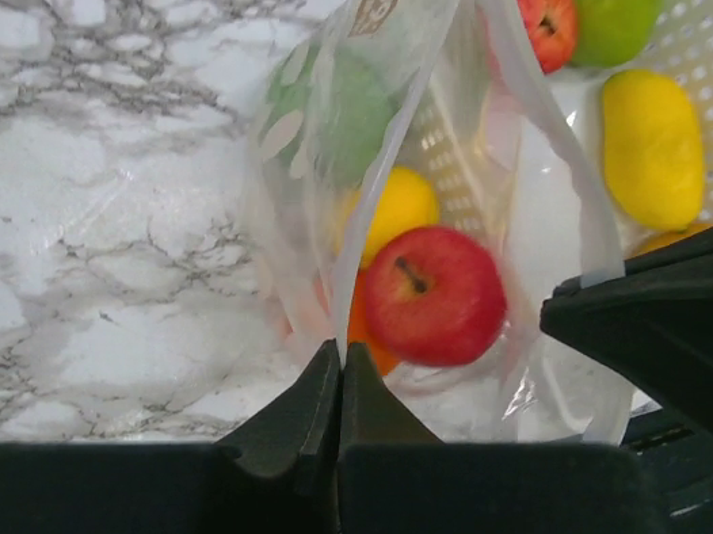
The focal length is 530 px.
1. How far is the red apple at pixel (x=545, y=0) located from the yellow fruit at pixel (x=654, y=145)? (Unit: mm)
around 127 millimetres
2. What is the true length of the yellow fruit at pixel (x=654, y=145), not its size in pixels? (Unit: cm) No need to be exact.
around 11 centimetres
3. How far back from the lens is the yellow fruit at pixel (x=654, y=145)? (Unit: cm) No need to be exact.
around 37 centimetres
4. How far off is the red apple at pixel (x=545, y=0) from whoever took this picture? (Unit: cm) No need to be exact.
around 33 centimetres
